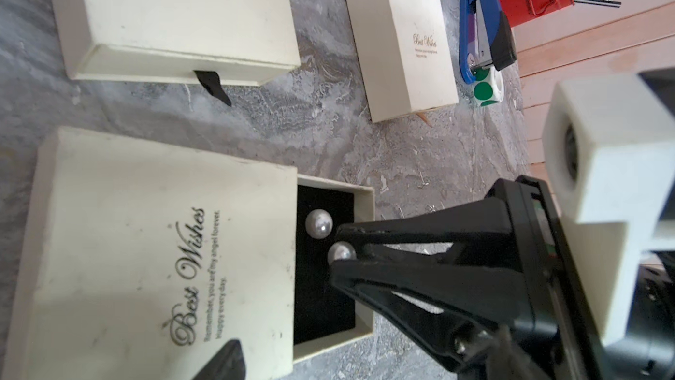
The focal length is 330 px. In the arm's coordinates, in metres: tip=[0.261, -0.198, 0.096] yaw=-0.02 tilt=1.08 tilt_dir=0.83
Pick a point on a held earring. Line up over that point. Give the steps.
Held earring: at (341, 253)
Spot straight below the gripper: (274, 327)
Offset right in the picture ≈ 0.032 m
Offset up in the picture ≈ 0.026 m
Picture right, in the arm's axes = (cos(yaw), sin(yaw)) = (cos(-0.02), sin(-0.02)) = (1.000, -0.020)
Picture up, in the arm's axes = (-sin(yaw), cos(yaw)) = (0.020, 1.000)
Move = offset right * picture right + offset up * picture up = 0.032 * (1.000, -0.020) + 0.026 * (0.020, 1.000) = (0.033, 0.025) m
Target = tip + move = (0.261, -0.198) + (0.033, 0.025) = (0.294, -0.173) m
Distance to move = sqrt(0.033^2 + 0.025^2) = 0.041 m
Lined up already (within 0.02 m)? 0.041 >= 0.02, so no
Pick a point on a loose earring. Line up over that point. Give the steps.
Loose earring: at (317, 224)
Spot straight below the gripper: (274, 327)
Offset right in the picture ≈ 0.025 m
Offset up in the picture ≈ 0.039 m
Picture right, in the arm's axes = (cos(yaw), sin(yaw)) = (cos(-0.02), sin(-0.02)) = (1.000, -0.020)
Picture up, in the arm's axes = (-sin(yaw), cos(yaw)) = (0.020, 1.000)
Move = offset right * picture right + offset up * picture up = 0.025 * (1.000, -0.020) + 0.039 * (0.020, 1.000) = (0.026, 0.038) m
Target = tip + move = (0.261, -0.198) + (0.026, 0.038) = (0.287, -0.160) m
Distance to move = sqrt(0.026^2 + 0.038^2) = 0.046 m
Lined up already (within 0.02 m)? 0.046 >= 0.02, so no
